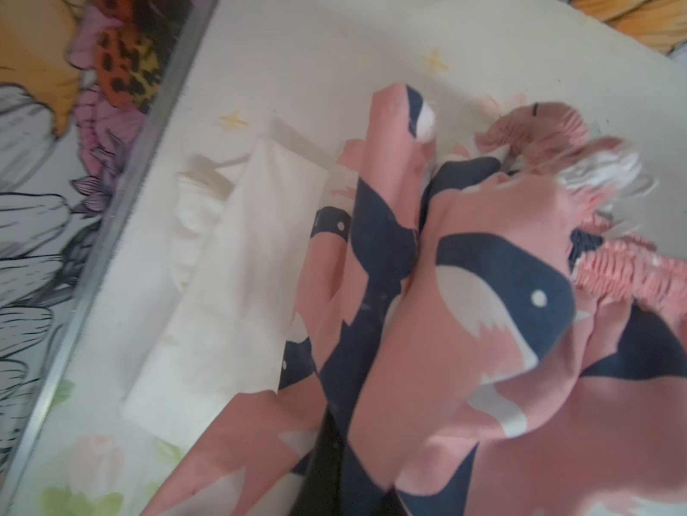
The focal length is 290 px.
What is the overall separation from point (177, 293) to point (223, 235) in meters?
0.06

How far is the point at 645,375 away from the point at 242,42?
33.1 centimetres

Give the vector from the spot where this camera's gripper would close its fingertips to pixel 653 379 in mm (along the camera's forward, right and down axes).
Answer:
(2, 105, -9)

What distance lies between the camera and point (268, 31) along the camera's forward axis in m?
0.26

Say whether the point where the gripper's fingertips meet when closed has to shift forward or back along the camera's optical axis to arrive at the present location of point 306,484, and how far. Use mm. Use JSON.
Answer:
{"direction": "back", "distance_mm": 35}

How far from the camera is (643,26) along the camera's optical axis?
12.15 inches

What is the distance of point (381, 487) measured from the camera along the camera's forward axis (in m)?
0.06

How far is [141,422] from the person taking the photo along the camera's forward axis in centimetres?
23.1

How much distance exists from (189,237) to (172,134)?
82 mm

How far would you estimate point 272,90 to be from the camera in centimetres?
25.6

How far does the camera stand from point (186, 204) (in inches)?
9.50

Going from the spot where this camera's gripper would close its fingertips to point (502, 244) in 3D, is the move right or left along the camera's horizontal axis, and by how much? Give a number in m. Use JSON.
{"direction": "right", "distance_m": 0.034}

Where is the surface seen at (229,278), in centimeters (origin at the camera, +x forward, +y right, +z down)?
(24.2, -9.4, 1.6)

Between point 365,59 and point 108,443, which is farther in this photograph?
point 365,59

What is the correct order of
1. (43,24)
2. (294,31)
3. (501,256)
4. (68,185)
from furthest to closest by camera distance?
1. (294,31)
2. (68,185)
3. (43,24)
4. (501,256)

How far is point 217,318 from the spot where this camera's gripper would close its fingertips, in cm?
17.7

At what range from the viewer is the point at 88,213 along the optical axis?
25.4cm

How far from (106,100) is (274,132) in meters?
0.13

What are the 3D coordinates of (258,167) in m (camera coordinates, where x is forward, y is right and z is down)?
(0.250, -0.073, -0.074)

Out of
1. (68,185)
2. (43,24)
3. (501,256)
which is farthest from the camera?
(68,185)

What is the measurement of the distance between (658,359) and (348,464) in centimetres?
11.4

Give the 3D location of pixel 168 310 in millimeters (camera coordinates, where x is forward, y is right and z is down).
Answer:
(236, -140, 39)

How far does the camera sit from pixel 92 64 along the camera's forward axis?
0.691 ft

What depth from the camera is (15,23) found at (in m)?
0.16

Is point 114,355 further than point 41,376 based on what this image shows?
No

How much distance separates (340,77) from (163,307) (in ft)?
0.79

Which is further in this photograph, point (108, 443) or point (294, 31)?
point (294, 31)
